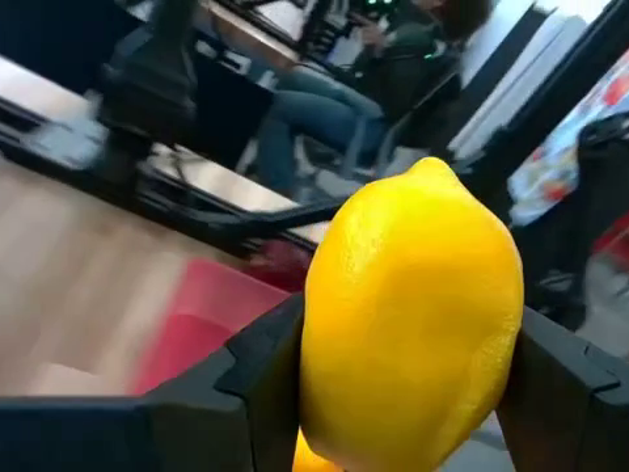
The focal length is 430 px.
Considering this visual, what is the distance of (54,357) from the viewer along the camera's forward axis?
344 millimetres

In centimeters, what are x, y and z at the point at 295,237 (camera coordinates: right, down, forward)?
(-2.3, 0.3, 54.1)

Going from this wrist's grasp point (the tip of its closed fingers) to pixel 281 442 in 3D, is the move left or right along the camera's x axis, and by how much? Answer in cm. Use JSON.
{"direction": "left", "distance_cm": 2.8}

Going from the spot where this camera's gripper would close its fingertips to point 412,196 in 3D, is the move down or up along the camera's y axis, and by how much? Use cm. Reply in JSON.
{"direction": "up", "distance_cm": 2.8}

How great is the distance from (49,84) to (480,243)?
26.46 inches

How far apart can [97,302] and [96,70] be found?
1.266 m

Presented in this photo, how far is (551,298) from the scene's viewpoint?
57.6 cm

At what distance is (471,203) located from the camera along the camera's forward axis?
0.082m

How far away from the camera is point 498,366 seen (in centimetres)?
7.8

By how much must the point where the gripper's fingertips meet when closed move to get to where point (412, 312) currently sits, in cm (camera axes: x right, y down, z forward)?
(-0.3, -0.6, -3.1)

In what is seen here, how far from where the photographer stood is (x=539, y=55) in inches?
121.62

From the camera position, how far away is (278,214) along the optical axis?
50.5 cm

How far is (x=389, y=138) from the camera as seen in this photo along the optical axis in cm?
172.1

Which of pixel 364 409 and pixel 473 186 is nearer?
pixel 364 409

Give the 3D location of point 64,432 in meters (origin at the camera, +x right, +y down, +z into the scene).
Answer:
(-0.021, 0.016, 0.037)

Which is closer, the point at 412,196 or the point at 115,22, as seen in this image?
the point at 412,196

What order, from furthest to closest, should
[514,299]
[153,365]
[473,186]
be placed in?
1. [473,186]
2. [153,365]
3. [514,299]

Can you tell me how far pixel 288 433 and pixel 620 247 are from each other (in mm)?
3490

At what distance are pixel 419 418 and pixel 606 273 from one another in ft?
11.777

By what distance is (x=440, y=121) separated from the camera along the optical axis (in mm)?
1683

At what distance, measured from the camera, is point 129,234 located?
473mm

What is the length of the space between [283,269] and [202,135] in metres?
1.159

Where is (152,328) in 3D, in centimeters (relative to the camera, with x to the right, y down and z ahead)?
(-14.7, 8.5, 40.3)

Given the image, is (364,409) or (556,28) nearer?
(364,409)

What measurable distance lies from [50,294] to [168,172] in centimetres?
21.9

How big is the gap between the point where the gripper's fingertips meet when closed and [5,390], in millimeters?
322

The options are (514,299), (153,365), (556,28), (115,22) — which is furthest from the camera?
(556,28)
